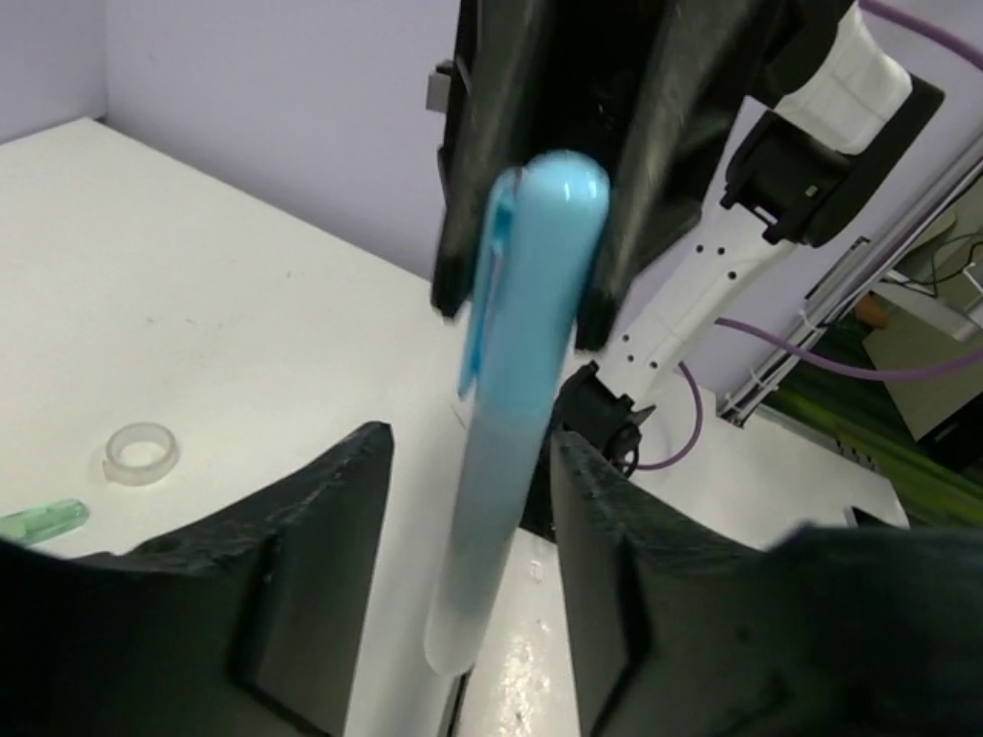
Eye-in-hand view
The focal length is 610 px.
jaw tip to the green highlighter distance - 42.8cm.
